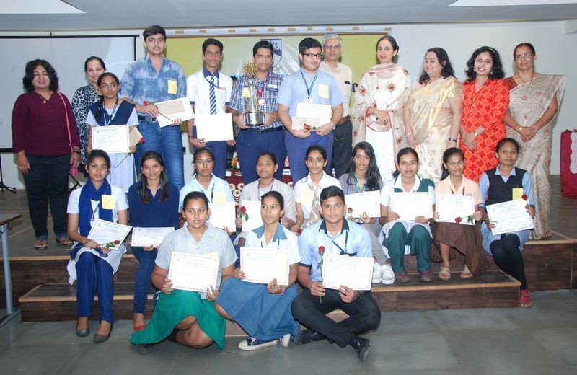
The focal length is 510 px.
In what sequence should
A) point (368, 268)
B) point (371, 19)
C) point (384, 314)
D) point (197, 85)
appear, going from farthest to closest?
point (371, 19) > point (197, 85) > point (384, 314) > point (368, 268)

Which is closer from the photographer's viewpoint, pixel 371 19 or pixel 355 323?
pixel 355 323

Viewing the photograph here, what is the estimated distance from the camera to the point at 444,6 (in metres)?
6.58

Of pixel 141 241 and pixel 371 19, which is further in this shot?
pixel 371 19

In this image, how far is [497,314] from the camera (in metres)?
3.71

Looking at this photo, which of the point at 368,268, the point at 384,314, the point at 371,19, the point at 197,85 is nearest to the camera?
the point at 368,268

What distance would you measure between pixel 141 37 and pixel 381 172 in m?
5.08

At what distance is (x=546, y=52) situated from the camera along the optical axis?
27.3 feet

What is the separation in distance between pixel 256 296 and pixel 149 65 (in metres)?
2.27

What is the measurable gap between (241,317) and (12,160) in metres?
6.82

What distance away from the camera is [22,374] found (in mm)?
3068

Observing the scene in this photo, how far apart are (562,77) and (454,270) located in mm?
2023

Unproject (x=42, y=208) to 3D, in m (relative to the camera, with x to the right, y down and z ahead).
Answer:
(-2.19, 0.18, 4.50)

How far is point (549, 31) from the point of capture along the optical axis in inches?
326

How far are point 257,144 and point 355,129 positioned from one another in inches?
37.5

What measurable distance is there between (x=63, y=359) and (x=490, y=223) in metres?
3.20

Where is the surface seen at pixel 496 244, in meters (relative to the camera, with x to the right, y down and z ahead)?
(1.64, 0.45, 4.00)

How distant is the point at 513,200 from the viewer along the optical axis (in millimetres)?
3916

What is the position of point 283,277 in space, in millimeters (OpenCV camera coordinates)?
(-30, 584, 3289)

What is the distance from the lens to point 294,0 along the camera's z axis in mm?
6027

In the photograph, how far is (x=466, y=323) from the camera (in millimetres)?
3576

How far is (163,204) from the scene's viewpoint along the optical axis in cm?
386

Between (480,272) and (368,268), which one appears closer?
(368,268)
